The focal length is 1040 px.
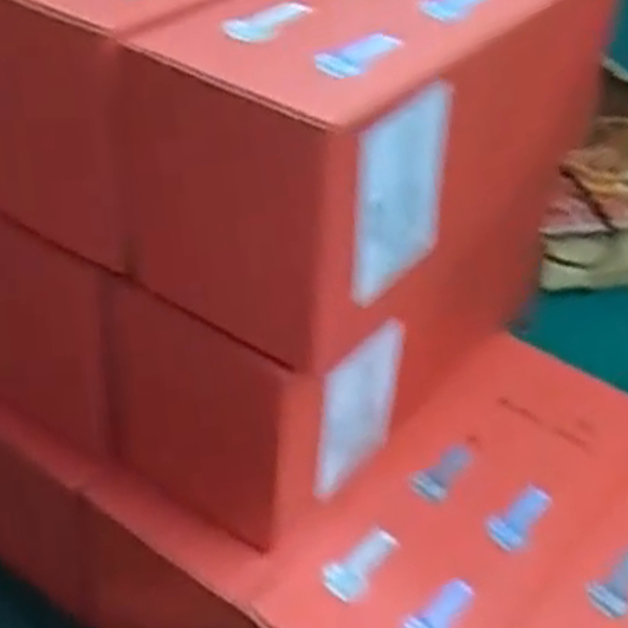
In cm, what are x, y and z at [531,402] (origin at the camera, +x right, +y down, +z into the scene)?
(9.2, 3.7, 43.8)

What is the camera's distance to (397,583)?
361 millimetres

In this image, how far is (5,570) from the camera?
1.491 ft

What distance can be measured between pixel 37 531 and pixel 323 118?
0.779 ft

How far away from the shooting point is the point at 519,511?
384mm

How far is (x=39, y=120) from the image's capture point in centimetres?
33.0

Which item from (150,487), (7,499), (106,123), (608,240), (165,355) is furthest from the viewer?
(608,240)

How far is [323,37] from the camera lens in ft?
0.98

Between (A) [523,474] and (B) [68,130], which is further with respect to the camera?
(A) [523,474]

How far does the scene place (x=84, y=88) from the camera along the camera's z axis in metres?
0.31

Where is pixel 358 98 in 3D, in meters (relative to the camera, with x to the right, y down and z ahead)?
(0.012, -0.057, 0.272)

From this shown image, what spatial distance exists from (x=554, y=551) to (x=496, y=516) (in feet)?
0.08

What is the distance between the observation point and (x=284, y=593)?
35.9cm

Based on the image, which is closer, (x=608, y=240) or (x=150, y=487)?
(x=150, y=487)

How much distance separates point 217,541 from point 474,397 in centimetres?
12.8

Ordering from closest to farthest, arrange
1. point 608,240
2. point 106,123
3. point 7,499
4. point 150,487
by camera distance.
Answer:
point 106,123 < point 150,487 < point 7,499 < point 608,240

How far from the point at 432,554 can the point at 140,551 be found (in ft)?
0.33

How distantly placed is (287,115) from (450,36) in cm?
6.9

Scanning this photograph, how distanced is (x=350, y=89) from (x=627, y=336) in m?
0.39

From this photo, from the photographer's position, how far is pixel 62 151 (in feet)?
1.09

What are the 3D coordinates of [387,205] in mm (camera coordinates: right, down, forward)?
(21, -31, 297)

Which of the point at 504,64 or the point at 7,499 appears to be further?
the point at 7,499

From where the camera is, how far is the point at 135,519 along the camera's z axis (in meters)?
0.37
